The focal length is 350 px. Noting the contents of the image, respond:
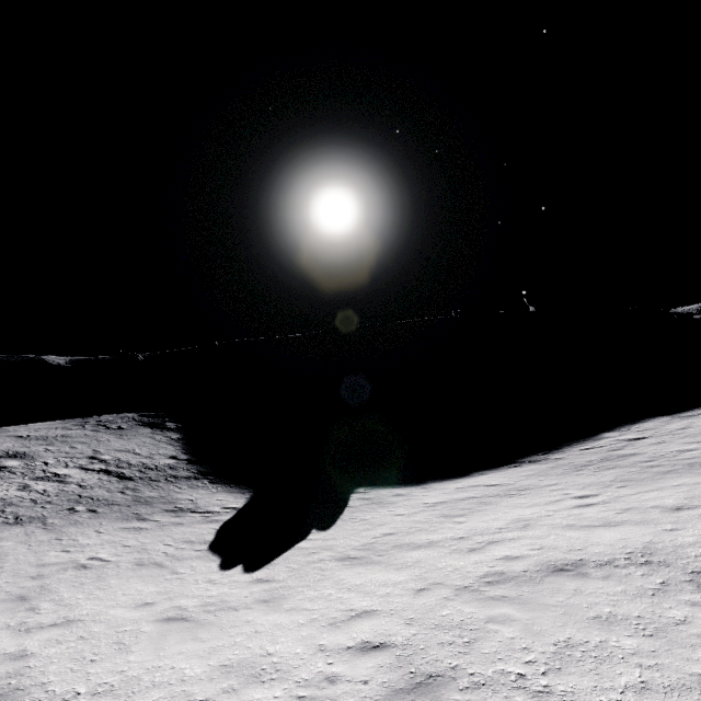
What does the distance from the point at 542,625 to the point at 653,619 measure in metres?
1.46

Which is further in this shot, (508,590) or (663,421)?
(663,421)

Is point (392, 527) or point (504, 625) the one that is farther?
point (392, 527)

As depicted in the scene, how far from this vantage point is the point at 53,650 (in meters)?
5.91

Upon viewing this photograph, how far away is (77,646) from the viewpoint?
5.97m

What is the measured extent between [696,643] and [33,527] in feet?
59.9

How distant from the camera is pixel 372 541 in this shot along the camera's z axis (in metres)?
10.4

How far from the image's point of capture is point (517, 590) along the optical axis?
6273mm

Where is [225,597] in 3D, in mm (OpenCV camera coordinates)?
(-2734, 5384, 7641)

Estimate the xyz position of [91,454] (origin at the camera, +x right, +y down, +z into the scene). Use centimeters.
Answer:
(-1724, 689, 2333)

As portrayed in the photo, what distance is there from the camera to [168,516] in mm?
14695

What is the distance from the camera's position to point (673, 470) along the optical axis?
11.8 metres

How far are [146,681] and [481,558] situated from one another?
6607mm

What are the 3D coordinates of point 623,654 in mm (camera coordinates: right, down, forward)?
(3314, 3686, 4250)

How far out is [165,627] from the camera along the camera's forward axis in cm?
648

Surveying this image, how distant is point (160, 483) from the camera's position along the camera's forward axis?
19.0 m

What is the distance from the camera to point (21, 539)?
38.8ft

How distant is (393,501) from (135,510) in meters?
11.1

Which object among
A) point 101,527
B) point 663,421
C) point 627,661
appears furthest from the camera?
point 663,421

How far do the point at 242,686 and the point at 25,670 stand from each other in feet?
12.1

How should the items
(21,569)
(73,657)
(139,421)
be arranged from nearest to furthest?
(73,657) → (21,569) → (139,421)

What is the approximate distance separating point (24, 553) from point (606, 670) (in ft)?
47.7

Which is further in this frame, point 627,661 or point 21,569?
point 21,569
